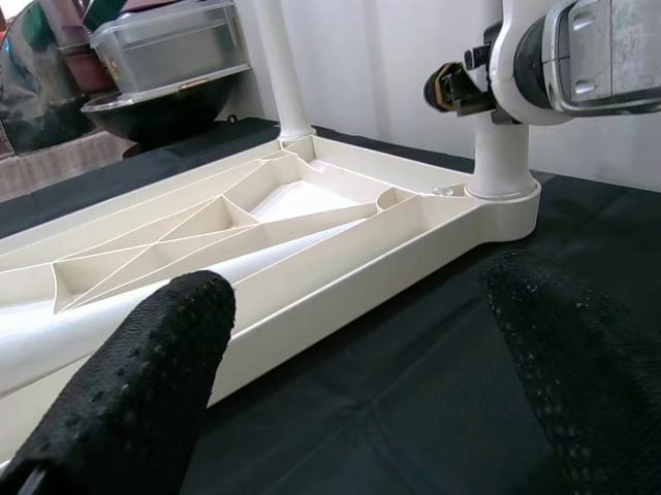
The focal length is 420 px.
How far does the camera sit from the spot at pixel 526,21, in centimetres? approximately 24.0 centimetres
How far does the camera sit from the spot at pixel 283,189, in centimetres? approximately 51.6 centimetres
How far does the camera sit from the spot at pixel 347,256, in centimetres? approximately 30.4 centimetres
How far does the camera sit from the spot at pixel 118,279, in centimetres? approximately 29.8 centimetres
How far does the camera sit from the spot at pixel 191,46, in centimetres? approximately 84.8 centimetres
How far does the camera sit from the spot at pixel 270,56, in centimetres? approximately 52.7 centimetres
